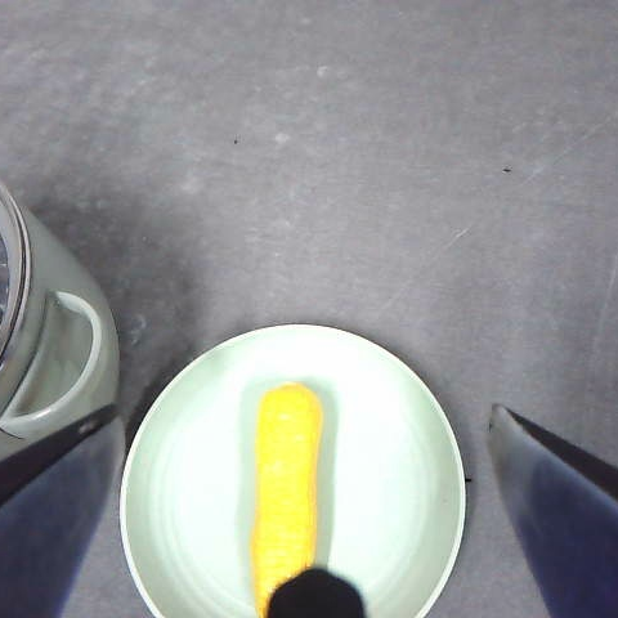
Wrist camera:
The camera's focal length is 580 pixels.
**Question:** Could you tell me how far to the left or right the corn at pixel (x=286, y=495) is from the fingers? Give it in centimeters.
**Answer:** left by 1.1 centimeters

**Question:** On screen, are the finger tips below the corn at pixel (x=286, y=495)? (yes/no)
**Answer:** no

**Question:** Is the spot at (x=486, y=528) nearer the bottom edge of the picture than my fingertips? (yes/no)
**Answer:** yes

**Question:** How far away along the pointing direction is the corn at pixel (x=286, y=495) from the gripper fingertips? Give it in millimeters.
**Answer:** 149 millimeters

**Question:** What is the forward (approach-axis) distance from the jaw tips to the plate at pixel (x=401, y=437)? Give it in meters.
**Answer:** 0.194 meters

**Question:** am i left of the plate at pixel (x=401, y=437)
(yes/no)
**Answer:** yes

